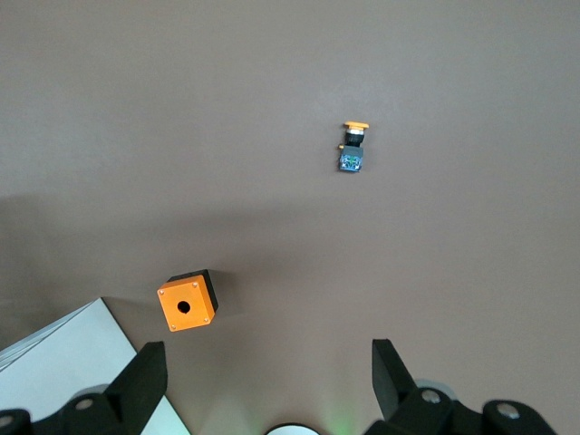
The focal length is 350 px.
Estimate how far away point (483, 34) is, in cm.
53.9
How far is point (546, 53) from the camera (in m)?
0.542
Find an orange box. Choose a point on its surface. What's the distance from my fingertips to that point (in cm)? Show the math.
Where the fingertips would meet: pixel (269, 346), depth ≈ 16.4 cm
Orange box: pixel (188, 299), depth ≈ 57.5 cm
Forward = object depth - fingertip depth = 57.5 - 16.4 = 41.1 cm
Right of the fingertips ≈ -16.0 cm
Down from the fingertips ≈ 7.3 cm
Distance = √(forward² + right² + down²) = √(41.1² + (-16.0)² + 7.3²) = 44.7 cm
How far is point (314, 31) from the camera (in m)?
0.546
